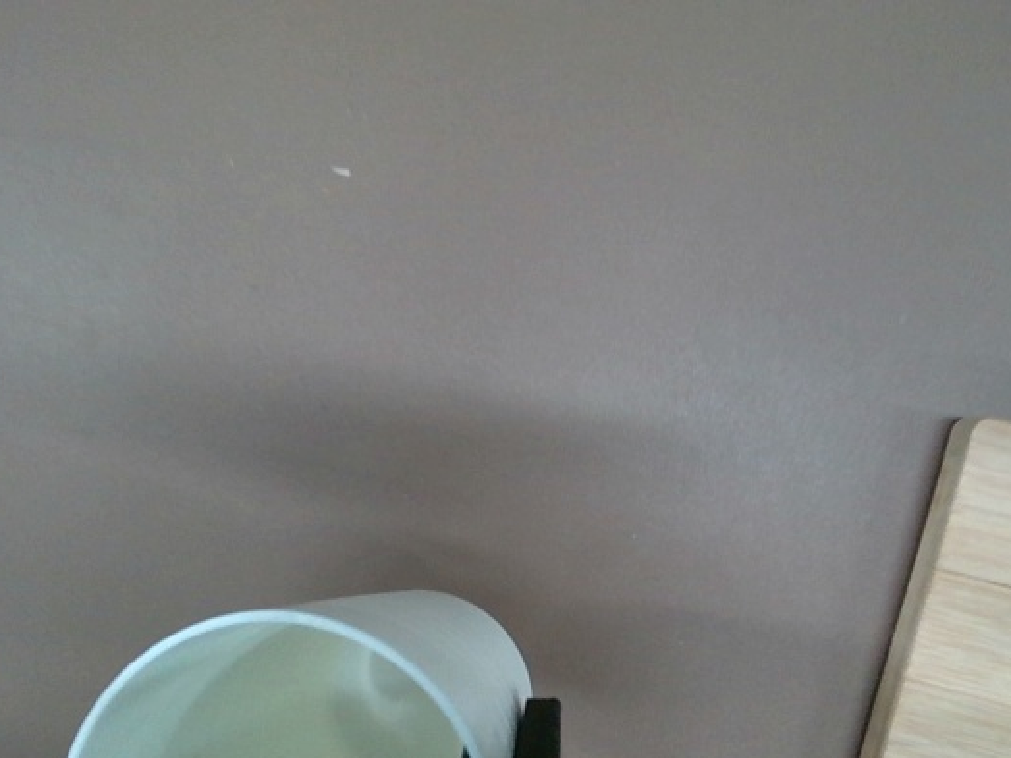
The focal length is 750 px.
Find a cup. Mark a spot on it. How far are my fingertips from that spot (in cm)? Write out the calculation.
Where the fingertips would meet: at (516, 737), depth ≈ 16.4 cm
Cup: at (249, 714), depth ≈ 18.7 cm
Forward = object depth - fingertip depth = 18.7 - 16.4 = 2.3 cm
Right of the fingertips ≈ -6.9 cm
Down from the fingertips ≈ 0.3 cm
Straight-line distance = sqrt(forward^2 + right^2 + down^2) = sqrt(2.3^2 + (-6.9)^2 + 0.3^2) = 7.3 cm
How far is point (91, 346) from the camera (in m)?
0.264
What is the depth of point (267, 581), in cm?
26.5
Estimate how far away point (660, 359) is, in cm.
25.9
